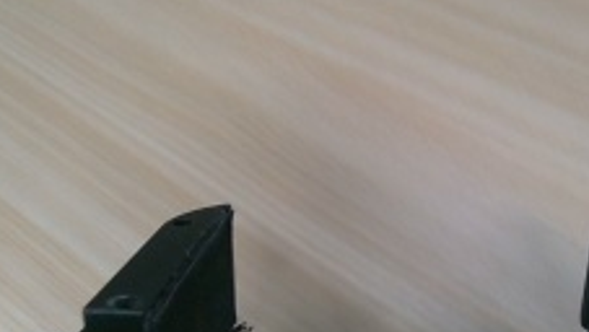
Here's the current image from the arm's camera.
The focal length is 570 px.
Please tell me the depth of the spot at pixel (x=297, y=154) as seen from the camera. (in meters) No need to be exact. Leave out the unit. 0.15
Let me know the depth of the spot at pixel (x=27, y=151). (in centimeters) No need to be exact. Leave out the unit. 16
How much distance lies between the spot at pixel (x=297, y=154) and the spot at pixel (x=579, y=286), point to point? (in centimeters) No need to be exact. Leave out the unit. 8
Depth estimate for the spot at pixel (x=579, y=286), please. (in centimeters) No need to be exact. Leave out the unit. 12
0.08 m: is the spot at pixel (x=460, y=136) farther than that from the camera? Yep.
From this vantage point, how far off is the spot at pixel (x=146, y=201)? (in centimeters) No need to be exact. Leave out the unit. 15
